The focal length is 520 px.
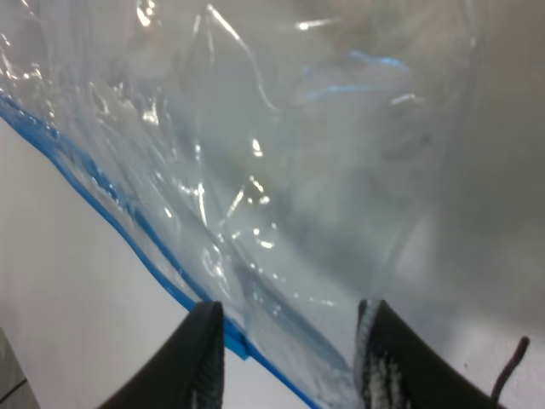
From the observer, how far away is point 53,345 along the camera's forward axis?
1.112ft

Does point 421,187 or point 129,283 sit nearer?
point 421,187

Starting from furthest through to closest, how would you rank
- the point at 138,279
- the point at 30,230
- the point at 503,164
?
the point at 30,230 → the point at 138,279 → the point at 503,164

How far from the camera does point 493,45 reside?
0.400 ft

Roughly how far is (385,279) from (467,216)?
3.3 centimetres

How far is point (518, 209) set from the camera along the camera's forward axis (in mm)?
121

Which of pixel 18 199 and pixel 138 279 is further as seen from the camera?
pixel 18 199

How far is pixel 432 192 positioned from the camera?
0.14 meters

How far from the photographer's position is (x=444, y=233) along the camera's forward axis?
0.14 m

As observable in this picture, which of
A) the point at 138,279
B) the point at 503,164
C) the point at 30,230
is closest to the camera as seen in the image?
the point at 503,164

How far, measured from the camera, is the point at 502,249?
124mm

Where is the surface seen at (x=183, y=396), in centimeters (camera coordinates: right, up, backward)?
(-1.4, -3.0, -8.1)

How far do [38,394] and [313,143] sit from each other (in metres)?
0.30

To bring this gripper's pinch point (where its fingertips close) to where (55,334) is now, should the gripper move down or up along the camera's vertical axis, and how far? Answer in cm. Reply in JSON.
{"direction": "down", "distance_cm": 5.3}

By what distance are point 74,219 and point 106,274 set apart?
1.83 inches

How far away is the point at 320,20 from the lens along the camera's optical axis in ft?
0.53

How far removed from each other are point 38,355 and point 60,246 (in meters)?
0.09

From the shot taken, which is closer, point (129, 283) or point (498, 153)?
point (498, 153)

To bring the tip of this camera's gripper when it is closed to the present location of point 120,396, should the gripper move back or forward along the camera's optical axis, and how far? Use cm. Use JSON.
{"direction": "back", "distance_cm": 3.9}

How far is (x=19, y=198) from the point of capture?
369 millimetres

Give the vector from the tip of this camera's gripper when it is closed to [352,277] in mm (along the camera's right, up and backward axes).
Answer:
(22, 7, -43)

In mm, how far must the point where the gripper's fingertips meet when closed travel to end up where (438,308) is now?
45

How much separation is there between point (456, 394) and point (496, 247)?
0.180 feet

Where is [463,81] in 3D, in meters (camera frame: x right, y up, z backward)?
(0.047, 0.031, -0.129)

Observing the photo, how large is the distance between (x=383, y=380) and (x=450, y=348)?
0.156 feet

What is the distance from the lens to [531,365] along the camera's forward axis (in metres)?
0.12

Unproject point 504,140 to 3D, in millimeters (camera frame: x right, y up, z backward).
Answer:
(54, 15, -122)
